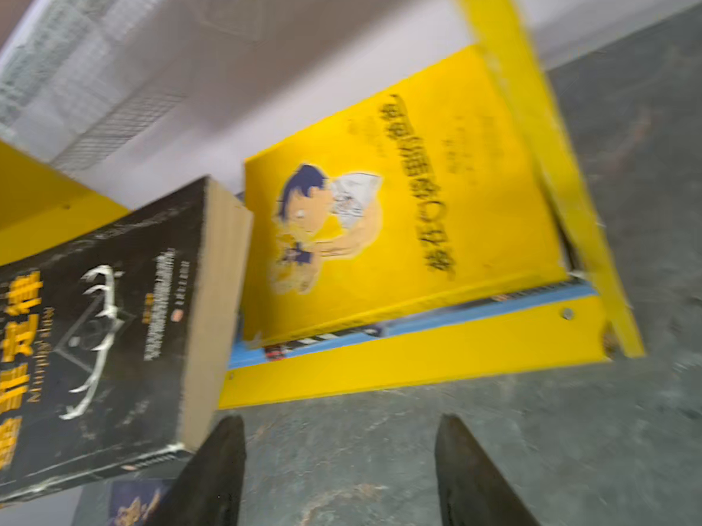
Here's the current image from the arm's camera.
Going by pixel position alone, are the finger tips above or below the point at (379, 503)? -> above
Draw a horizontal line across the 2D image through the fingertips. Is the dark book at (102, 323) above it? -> yes
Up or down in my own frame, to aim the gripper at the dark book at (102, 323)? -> down
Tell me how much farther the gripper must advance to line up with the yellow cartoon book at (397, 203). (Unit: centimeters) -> 15.7 cm
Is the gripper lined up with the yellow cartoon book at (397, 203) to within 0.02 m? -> no
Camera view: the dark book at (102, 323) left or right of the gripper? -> left
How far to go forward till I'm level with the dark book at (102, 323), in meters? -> 0.120 m
